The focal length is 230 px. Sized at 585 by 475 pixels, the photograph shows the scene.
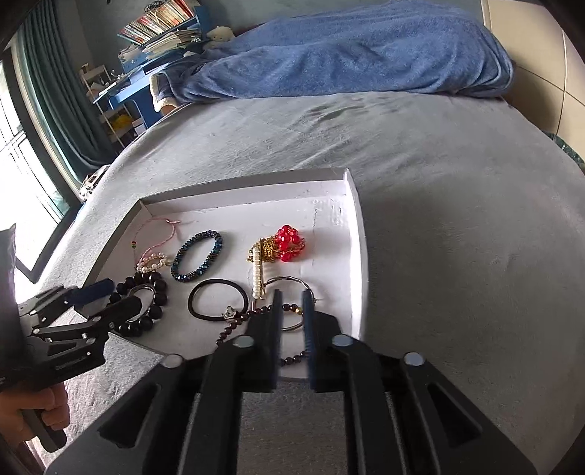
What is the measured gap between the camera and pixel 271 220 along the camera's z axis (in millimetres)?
239

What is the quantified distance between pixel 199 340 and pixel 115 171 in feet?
1.88

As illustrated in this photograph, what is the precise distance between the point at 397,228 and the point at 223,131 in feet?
1.49

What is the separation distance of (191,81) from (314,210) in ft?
2.83

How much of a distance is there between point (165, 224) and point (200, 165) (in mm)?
151

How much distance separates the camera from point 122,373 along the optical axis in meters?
0.15

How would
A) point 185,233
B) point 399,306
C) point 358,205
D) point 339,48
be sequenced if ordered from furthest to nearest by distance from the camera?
1. point 339,48
2. point 185,233
3. point 358,205
4. point 399,306

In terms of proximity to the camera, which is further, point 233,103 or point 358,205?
point 233,103

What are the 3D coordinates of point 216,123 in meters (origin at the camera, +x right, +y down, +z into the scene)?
(-0.206, -0.313, 0.552)

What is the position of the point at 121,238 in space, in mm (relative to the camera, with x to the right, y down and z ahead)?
(-231, 0, 250)

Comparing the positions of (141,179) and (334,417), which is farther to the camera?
(141,179)

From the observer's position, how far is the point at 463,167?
25.0 centimetres

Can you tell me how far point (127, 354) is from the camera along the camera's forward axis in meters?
0.16

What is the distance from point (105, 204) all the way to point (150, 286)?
0.34 m

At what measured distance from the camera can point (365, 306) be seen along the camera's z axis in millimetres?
124

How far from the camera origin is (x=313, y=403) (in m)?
0.12

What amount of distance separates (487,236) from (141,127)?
2.15 metres

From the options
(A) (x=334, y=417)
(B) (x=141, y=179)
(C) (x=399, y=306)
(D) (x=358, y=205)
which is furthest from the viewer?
(B) (x=141, y=179)

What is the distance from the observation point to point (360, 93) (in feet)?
1.88

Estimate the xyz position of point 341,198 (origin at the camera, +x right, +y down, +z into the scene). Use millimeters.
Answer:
(51, -41, 235)

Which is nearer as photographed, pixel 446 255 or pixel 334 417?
pixel 334 417

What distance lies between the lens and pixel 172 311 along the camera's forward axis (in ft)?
0.61

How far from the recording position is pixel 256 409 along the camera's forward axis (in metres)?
0.12
